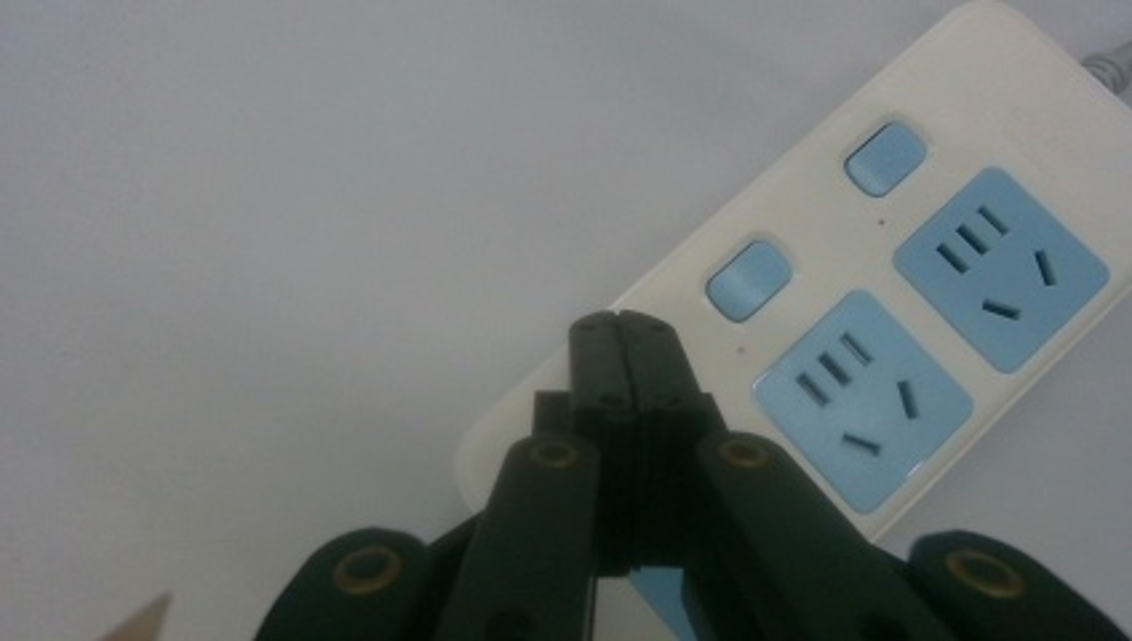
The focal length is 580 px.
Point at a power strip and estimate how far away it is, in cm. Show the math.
Location: (874, 300)
Endpoints: (805, 143), (1037, 375)
Span in the image = sqrt((1037 - 805)^2 + (375 - 143)^2) = 328 px
Physical span: about 6.8 cm
Distance from the camera = focal length * physical span / span in the image = 580 * 6.8 / 328 = 12.0 cm
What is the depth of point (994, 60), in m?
0.132
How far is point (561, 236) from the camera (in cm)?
15.5
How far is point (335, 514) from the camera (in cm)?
14.4
